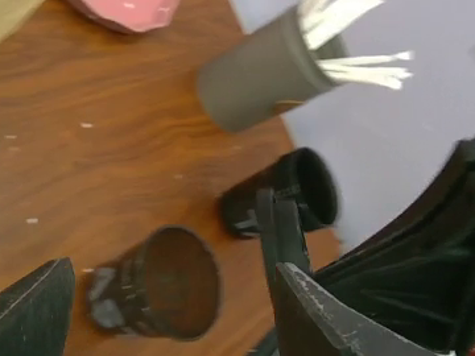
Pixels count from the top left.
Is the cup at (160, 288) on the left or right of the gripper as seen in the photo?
Left for the cup at (160, 288).
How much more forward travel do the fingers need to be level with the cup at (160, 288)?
Close to 5.9 inches.
